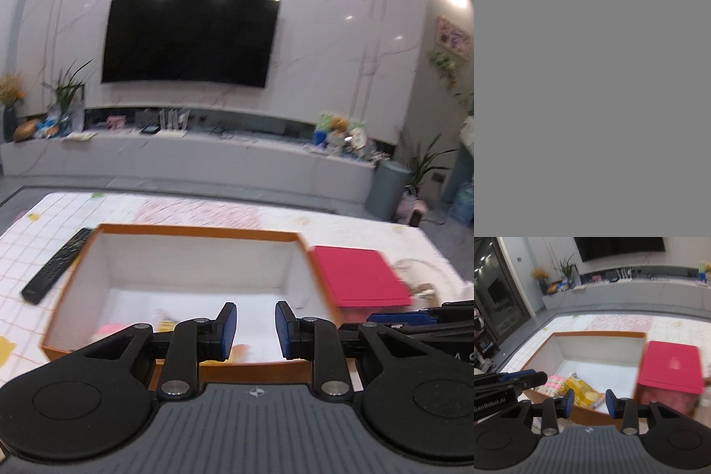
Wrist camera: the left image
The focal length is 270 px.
**Question:** Which has the larger depth value, the surface at (186, 382) or the box at (190, 231)?
**Answer:** Probably the box at (190, 231).

**Question:** How far does the camera sit from the surface at (209, 92)?
**Answer:** Around 1.74 metres.

**Question:** Does the surface at (143, 93) fall at a range of less than 0.79 metres from the camera?
**Answer:** No.

**Question:** Work out how far the surface at (364, 24) is from the camera's viewpoint.
**Answer:** Its depth is about 1.35 metres.

**Question:** Give me the depth of the surface at (300, 113).
**Answer:** 1.81 metres, roughly.

**Question:** Estimate the camera's range to the surface at (38, 124).
**Answer:** Approximately 1.66 metres.

